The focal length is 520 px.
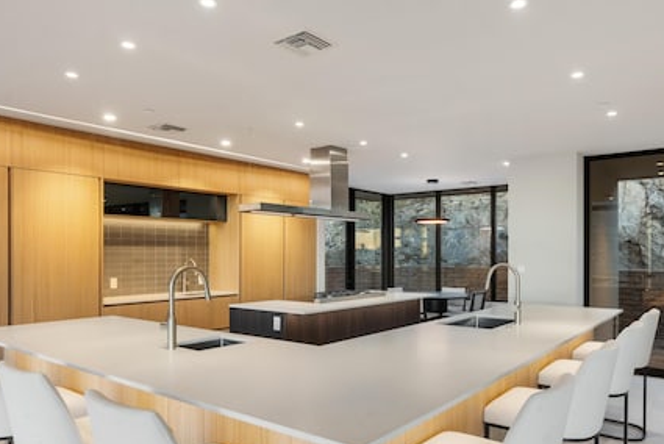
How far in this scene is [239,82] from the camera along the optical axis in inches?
137

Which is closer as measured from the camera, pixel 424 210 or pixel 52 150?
pixel 52 150

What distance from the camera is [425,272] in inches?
367

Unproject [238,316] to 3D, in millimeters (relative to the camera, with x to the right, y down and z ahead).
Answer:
(-910, 930, 5046)

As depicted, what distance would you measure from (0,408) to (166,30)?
75.2 inches

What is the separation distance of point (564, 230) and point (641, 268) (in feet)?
3.08

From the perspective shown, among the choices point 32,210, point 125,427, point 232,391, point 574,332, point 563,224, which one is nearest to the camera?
point 125,427

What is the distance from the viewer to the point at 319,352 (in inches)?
98.6

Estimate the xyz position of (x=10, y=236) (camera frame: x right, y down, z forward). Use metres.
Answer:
(-2.66, 0.13, 4.42)

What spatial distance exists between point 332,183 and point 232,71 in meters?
2.34

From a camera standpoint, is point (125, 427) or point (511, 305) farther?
point (511, 305)

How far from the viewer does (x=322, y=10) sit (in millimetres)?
2490

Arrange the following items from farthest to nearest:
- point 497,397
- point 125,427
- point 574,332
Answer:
point 574,332 > point 497,397 > point 125,427

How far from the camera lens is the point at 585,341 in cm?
414

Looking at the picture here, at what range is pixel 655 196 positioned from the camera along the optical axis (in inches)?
218

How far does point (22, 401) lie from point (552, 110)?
154 inches

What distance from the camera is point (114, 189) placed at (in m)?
5.35

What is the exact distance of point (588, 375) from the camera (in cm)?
201

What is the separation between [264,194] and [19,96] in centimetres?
314

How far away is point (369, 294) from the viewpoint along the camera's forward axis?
595cm

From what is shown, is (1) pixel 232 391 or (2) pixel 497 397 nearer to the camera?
(1) pixel 232 391

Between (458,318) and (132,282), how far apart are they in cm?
378

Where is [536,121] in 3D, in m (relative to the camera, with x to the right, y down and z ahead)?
(1.76, -0.86, 4.43)
